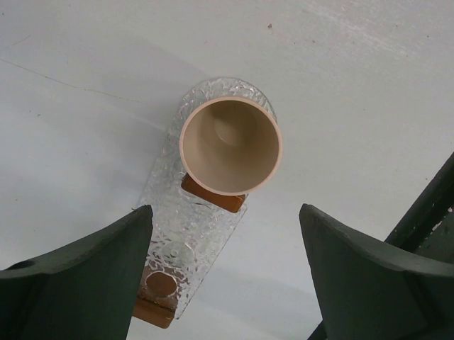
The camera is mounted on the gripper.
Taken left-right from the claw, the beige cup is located 0.4 centimeters right.
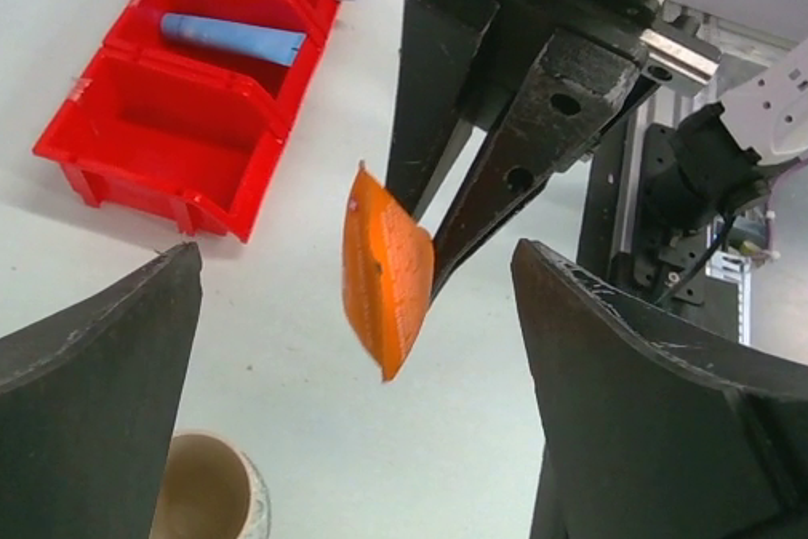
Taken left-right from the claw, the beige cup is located 10.9 centimeters left.
